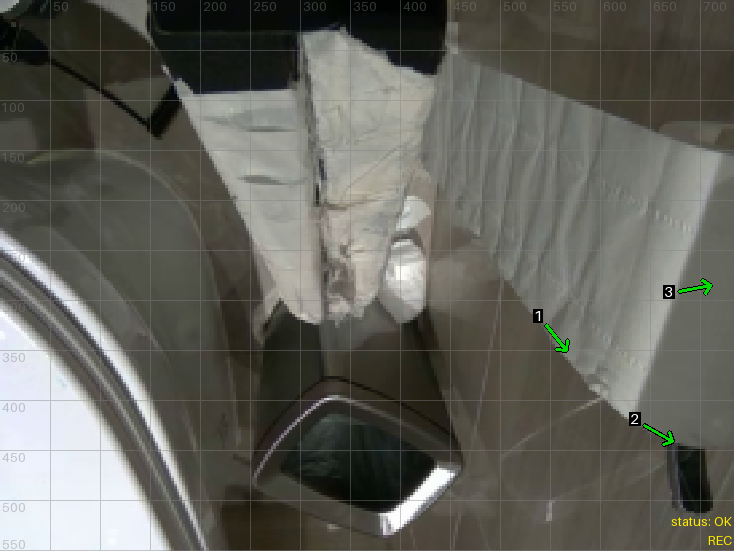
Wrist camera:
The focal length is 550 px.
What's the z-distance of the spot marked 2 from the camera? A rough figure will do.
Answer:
Around 20cm.
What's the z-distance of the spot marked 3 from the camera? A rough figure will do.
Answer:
Around 17cm.
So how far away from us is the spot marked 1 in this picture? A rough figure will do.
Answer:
Around 24cm.
